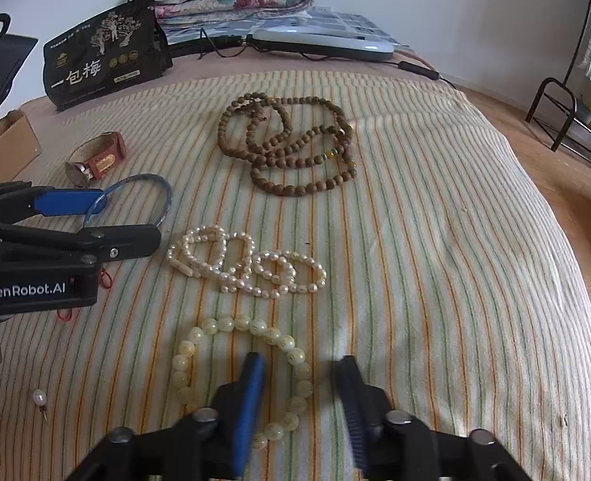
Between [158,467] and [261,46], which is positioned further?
[261,46]

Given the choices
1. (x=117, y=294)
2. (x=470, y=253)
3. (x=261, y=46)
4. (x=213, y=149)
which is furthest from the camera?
(x=261, y=46)

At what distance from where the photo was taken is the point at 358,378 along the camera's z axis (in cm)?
9.1

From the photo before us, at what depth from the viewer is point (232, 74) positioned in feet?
1.096

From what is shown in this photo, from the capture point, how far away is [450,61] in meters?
1.301

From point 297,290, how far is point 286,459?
7.6 cm

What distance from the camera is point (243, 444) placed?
6.2 cm

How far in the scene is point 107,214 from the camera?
0.558 ft

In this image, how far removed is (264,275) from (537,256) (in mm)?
192

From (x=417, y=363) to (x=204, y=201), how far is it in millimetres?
150

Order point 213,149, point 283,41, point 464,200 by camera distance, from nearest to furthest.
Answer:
1. point 464,200
2. point 213,149
3. point 283,41

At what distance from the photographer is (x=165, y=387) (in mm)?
104

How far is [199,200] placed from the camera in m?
0.174

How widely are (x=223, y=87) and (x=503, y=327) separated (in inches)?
13.30

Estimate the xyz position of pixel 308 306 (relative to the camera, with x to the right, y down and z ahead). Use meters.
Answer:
(0.006, 0.030, 0.130)

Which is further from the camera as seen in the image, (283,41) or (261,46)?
(261,46)

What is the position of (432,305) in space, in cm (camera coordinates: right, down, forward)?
(6.9, 3.1, 13.0)

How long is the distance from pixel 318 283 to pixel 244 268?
0.038 meters

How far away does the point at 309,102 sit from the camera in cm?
25.4

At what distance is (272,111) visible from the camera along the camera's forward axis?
24.3 centimetres

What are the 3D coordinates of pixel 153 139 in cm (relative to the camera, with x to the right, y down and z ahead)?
(-12.5, -9.4, 22.5)

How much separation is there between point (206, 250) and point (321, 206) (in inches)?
2.78

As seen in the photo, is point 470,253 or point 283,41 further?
point 283,41
